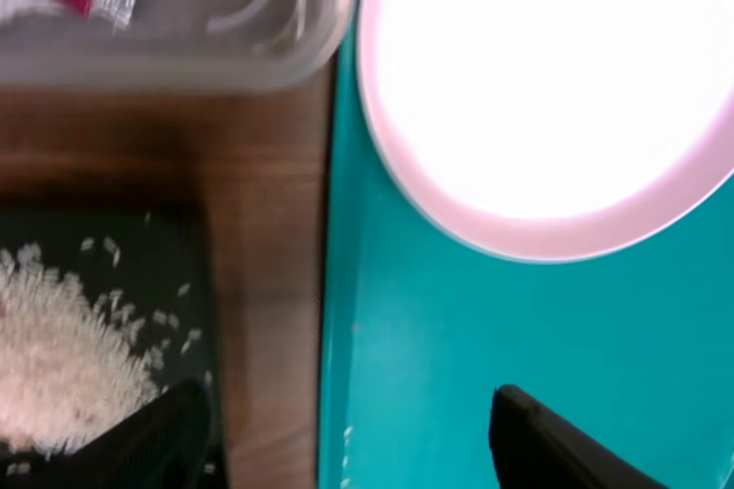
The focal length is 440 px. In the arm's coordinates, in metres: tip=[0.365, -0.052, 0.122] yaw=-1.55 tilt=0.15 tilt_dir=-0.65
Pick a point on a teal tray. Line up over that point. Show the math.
Teal tray: pixel (636, 334)
Where the gripper would land: (327, 231)
Gap right in the picture ≈ 0.180 m
Gap up in the picture ≈ -0.068 m
Picture right, in the arm's axes = (cos(yaw), sin(yaw)) = (cos(-1.55), sin(-1.55)) = (0.021, -1.000)
Picture up, in the arm's axes = (-sin(yaw), cos(yaw)) = (1.000, 0.021)
Move = gap right · picture right + gap up · picture up = 0.180 · (0.021, -1.000) + (-0.068) · (1.000, 0.021) = (-0.064, -0.181) m
New position = tip + move = (0.365, -0.052) + (-0.064, -0.181) = (0.301, -0.233) m
Distance to move = √((-0.064)² + (-0.181)²) = 0.192 m
Lined up already (within 0.02 m)? 0.192 ≥ 0.02, so no
